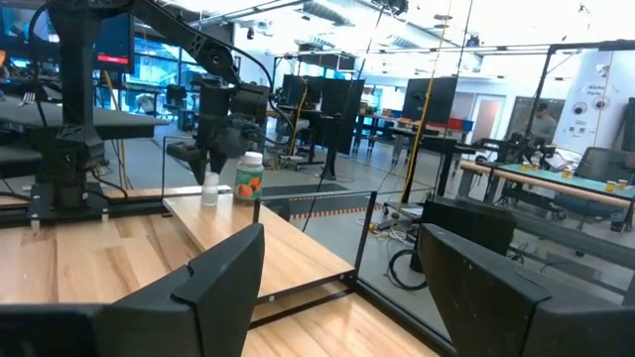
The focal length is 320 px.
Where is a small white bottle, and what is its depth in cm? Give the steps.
Location: (210, 184)
Opposite edges: (209, 205), (211, 172)
Size in pixels = sqrt((211 - 209)**2 + (205 - 172)**2) = 33 px
Physical size ~ 7.4 cm
Distance = focal length * physical size / size in pixels = 320 * 7.4 / 33 = 71.8 cm
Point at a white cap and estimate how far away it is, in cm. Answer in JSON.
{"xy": [252, 159], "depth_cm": 70.8}
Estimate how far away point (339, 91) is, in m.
4.16
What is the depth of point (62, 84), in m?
0.57
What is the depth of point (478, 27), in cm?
423.2
